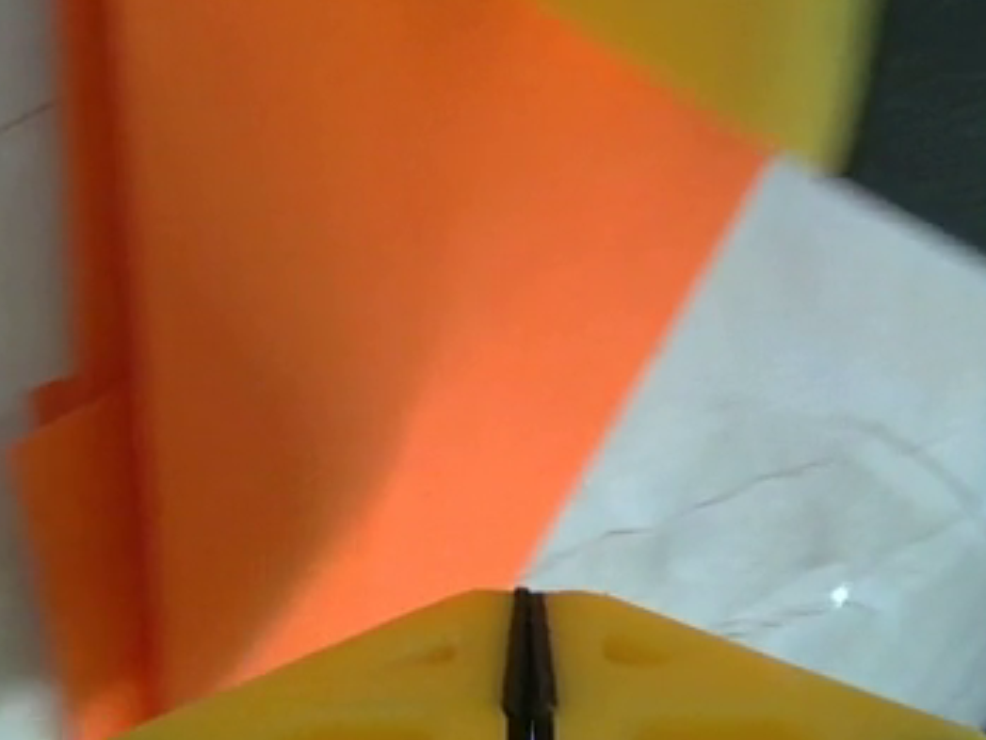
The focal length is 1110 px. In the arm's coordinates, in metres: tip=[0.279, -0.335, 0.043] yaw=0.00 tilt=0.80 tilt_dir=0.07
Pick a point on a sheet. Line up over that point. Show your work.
Sheet: pixel (365, 249)
Spot straight below the gripper: (346, 516)
Gap right in the picture ≈ 0.004 m
Gap up in the picture ≈ 0.027 m
Picture right, in the arm's axes = (cos(yaw), sin(yaw)) = (cos(0.00), sin(0.00)) = (1.000, 0.000)
Picture up, in the arm's axes = (-sin(yaw), cos(yaw)) = (0.000, 1.000)
Move = gap right × picture right + gap up × picture up = 0.004 × (1.000, 0.000) + 0.027 × (0.000, 1.000) = (0.004, 0.027) m
New position = tip + move = (0.279, -0.335) + (0.004, 0.027) = (0.283, -0.308) m
Distance to move = √(0.004² + 0.027²) = 0.027 m
Already lined up (within 0.02 m)? 0.027 ≥ 0.02, so no
